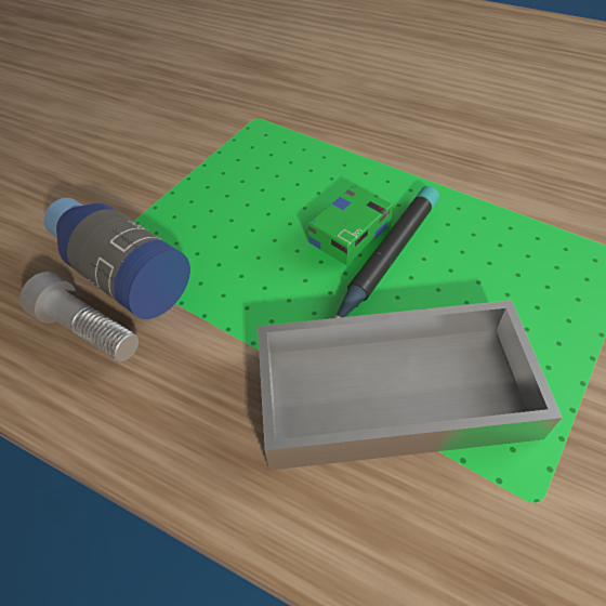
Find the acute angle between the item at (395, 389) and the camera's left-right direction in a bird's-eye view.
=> 6 degrees
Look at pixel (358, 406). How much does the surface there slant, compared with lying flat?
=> 0 degrees
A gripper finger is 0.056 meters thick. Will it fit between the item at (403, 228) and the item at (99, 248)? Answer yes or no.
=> yes
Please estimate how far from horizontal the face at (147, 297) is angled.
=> 90 degrees
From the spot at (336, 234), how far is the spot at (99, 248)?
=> 0.157 meters
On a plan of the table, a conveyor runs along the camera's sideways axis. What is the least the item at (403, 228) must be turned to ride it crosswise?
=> 36 degrees
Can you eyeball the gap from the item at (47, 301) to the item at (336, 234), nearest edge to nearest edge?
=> 0.141 meters
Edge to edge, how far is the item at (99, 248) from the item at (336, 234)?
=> 0.089 meters
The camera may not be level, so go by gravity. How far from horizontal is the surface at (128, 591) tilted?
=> 0 degrees
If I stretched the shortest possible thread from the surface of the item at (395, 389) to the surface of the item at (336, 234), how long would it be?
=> 0.064 meters
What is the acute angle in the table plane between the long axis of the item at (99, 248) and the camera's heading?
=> 49 degrees
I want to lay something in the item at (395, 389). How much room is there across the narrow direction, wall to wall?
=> 0.067 meters
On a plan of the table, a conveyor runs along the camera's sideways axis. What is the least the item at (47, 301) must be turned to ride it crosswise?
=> 54 degrees
